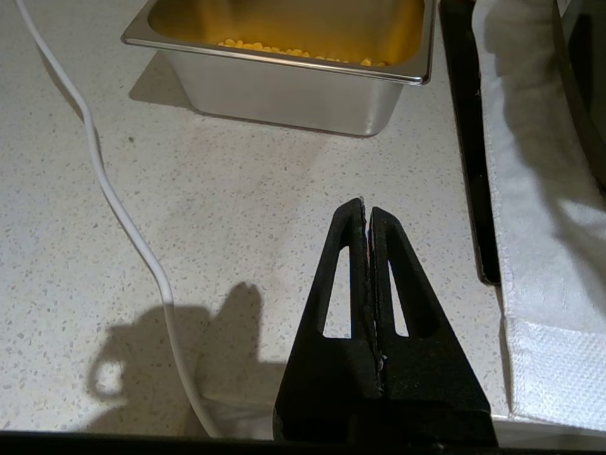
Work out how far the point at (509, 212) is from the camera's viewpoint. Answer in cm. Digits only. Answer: 35.1
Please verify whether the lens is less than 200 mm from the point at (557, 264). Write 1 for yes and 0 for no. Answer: 0
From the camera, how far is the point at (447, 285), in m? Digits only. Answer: 0.318
